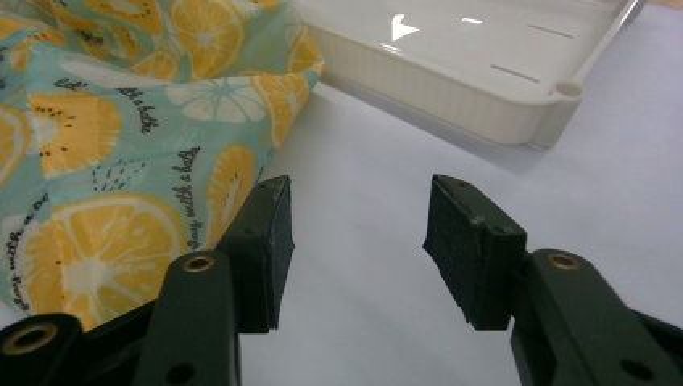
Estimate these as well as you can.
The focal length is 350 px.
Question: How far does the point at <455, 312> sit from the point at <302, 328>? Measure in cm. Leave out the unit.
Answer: 7.1

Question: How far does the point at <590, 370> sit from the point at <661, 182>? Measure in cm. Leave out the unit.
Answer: 20.0

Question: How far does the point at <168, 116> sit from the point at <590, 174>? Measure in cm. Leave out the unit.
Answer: 21.6

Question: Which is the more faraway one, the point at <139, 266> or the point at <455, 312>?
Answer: point at <455, 312>

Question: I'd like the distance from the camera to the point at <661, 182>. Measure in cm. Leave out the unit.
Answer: 18.7

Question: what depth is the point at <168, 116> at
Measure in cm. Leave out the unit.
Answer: 13.5

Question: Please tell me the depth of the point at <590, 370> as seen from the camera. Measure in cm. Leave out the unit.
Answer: 4.6

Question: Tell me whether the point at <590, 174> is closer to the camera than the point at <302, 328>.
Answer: no

